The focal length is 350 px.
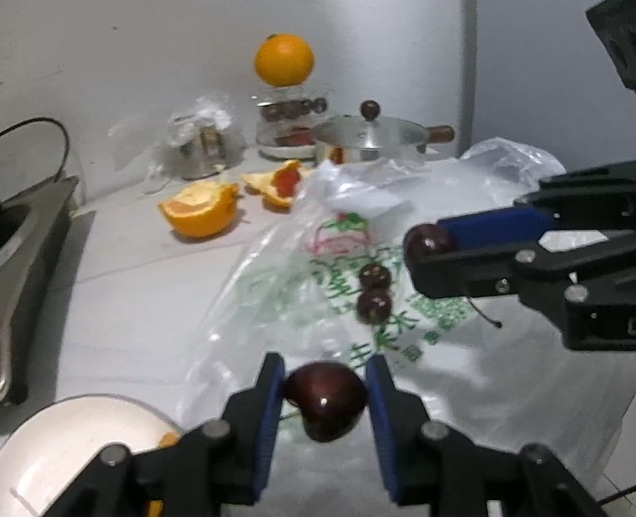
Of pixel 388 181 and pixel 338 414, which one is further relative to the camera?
pixel 388 181

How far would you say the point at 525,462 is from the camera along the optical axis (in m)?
0.06

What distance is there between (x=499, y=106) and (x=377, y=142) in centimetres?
33.8

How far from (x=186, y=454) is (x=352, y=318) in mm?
209

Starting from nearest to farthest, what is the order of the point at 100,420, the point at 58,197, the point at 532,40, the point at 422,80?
the point at 100,420 < the point at 58,197 < the point at 532,40 < the point at 422,80

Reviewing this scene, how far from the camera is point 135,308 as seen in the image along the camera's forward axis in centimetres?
29.2

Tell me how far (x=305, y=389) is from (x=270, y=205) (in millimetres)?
353

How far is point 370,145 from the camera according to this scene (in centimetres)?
41.5

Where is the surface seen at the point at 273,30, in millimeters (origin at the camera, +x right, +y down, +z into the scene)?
(-86, -441, 557)

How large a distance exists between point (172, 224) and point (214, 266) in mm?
72

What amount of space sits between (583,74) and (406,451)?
60.0 centimetres

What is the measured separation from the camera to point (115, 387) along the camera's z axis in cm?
21.9

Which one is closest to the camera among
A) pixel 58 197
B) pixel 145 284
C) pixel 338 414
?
pixel 338 414

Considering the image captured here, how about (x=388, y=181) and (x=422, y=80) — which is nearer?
(x=388, y=181)

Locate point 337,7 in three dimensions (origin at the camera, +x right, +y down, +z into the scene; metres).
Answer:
(0.038, -0.526, 0.583)

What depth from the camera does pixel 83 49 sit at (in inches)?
15.96

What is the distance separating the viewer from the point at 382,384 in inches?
3.92

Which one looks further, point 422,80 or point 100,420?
point 422,80

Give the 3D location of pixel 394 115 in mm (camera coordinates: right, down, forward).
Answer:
(189, -357, 792)

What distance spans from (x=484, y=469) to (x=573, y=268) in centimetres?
6.6

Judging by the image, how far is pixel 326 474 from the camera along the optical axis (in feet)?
0.54

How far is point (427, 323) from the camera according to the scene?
256 millimetres

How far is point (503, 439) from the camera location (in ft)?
0.56
